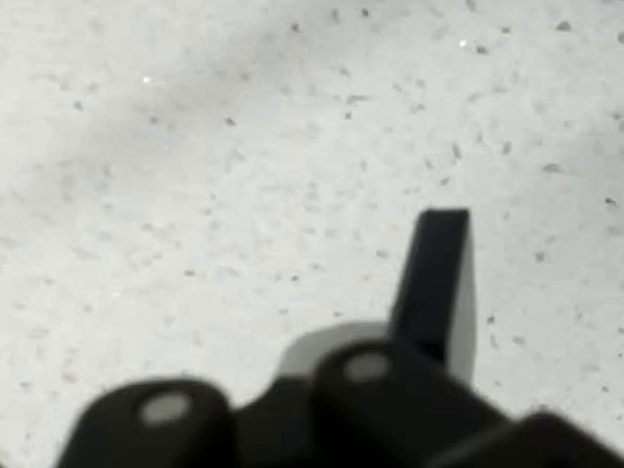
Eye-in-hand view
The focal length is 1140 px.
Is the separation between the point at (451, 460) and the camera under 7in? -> yes
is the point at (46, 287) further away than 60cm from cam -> no
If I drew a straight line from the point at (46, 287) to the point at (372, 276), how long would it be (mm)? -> 78mm
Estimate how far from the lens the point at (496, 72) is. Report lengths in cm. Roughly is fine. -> 23cm
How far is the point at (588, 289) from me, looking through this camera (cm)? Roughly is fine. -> 25cm
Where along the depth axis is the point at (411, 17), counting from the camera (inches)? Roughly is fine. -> 9in
